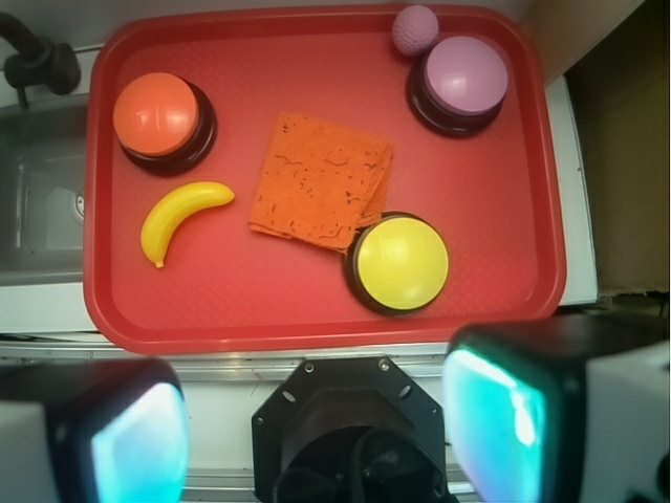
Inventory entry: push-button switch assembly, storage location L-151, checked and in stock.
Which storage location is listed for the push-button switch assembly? L-151
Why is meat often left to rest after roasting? So it keeps its juices
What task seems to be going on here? Possibly picking up or sorting small items
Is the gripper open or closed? Open, with its fingers apart
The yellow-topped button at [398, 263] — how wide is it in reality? About 0.073 m
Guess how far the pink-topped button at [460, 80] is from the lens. About 0.273 m
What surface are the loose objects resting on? They are resting on a red plastic tray with rounded corners.
